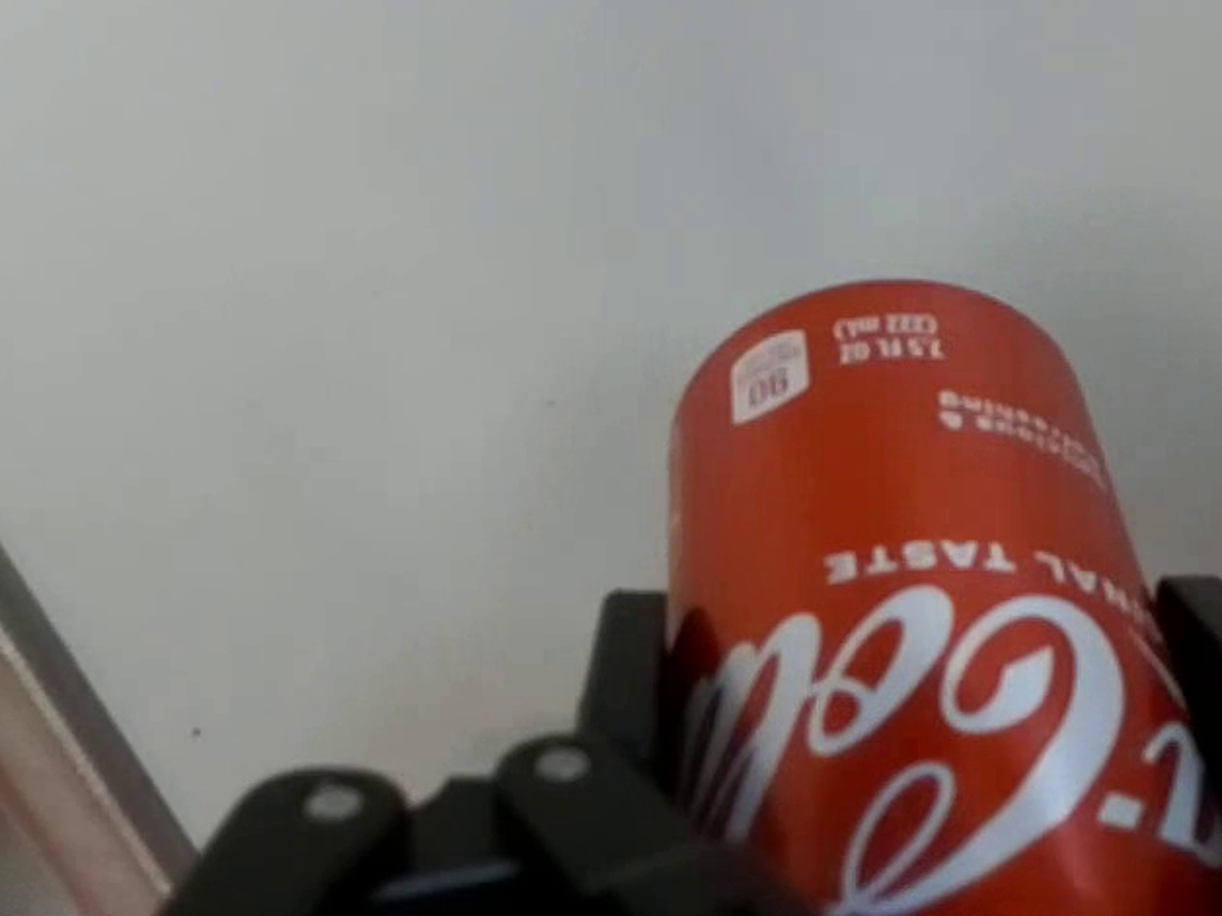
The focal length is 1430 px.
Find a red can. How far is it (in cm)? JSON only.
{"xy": [936, 741], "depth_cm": 12.5}
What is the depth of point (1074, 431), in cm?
16.5
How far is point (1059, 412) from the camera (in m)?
0.165
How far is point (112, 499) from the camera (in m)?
0.261
